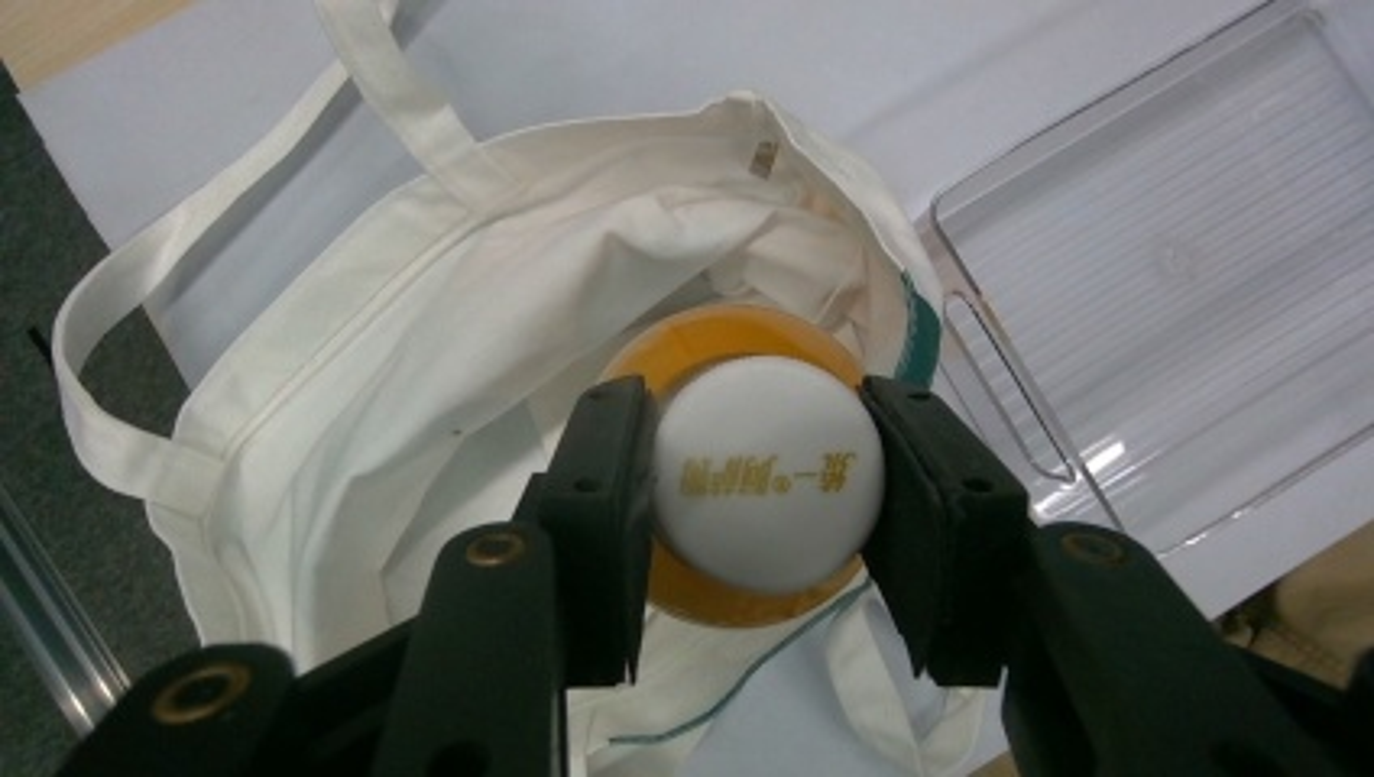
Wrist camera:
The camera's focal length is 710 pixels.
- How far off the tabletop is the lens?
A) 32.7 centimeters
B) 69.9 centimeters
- A
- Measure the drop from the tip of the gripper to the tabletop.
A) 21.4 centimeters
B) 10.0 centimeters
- A
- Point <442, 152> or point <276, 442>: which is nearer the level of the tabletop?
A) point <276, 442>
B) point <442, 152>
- A
